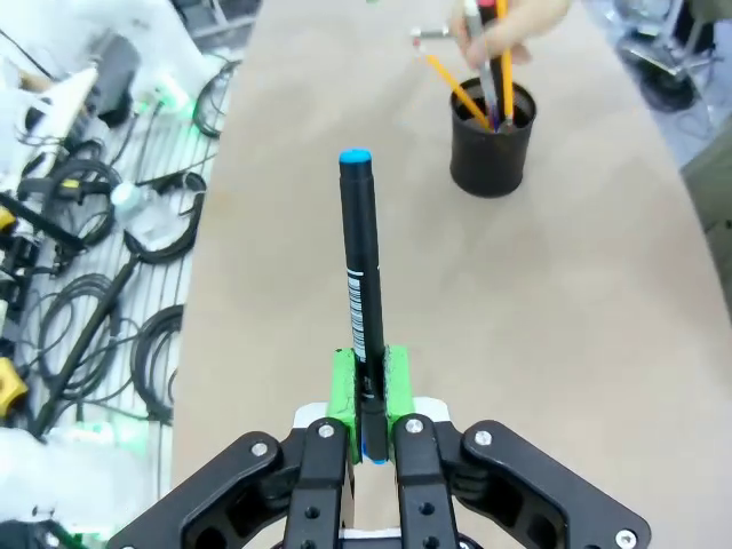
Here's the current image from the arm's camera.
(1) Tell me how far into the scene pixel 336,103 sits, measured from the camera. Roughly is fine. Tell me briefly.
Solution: About 0.51 m from the camera.
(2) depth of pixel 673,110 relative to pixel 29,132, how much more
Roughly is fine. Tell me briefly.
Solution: Pixel 673,110 is farther by 0.66 m.
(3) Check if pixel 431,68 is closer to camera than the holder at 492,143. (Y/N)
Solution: N
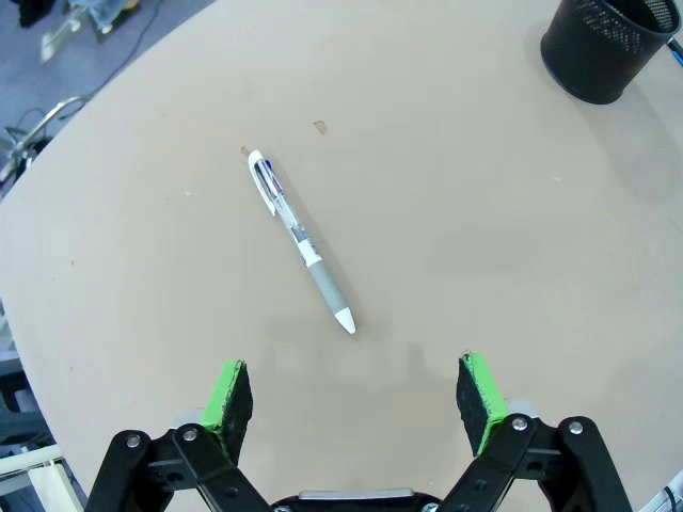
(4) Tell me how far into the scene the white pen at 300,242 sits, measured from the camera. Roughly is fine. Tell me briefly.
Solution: About 0.25 m from the camera.
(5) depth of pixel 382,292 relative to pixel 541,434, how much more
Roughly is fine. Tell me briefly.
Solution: Pixel 382,292 is farther by 0.15 m.
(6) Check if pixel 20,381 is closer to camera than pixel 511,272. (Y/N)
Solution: N
